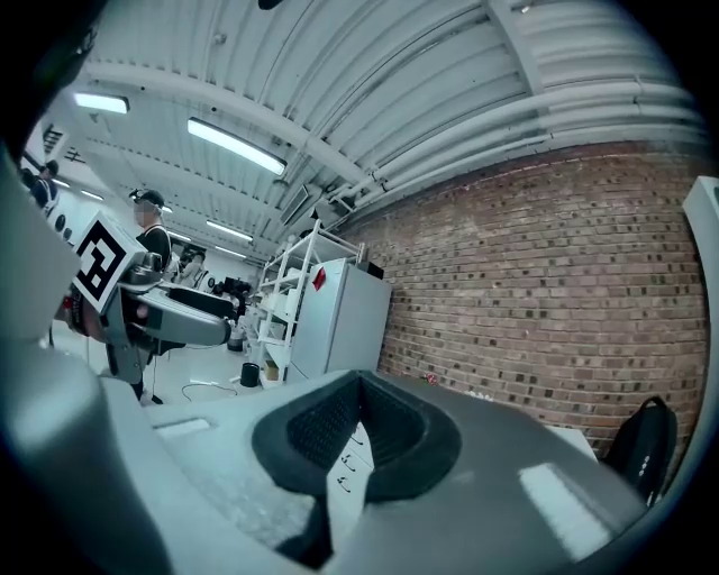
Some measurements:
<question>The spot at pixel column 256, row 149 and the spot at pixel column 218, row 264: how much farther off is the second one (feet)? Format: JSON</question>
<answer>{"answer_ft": 9.6}</answer>
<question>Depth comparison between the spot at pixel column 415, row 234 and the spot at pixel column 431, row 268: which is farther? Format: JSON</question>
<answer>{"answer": "spot at pixel column 415, row 234"}</answer>
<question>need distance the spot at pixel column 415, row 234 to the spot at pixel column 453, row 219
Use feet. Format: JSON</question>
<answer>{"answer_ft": 1.2}</answer>
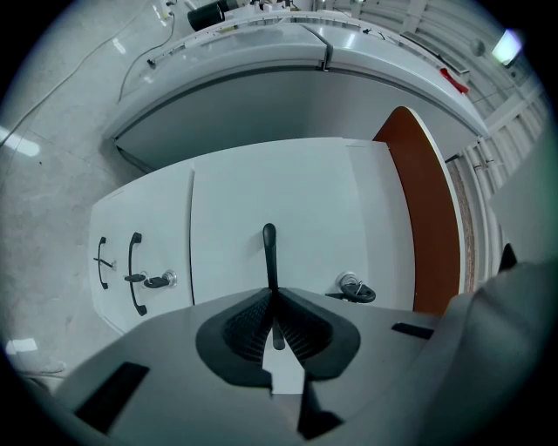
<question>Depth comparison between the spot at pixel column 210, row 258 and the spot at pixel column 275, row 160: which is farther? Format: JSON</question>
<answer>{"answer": "spot at pixel column 275, row 160"}</answer>
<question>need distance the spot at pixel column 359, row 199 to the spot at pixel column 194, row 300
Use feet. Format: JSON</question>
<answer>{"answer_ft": 0.7}</answer>
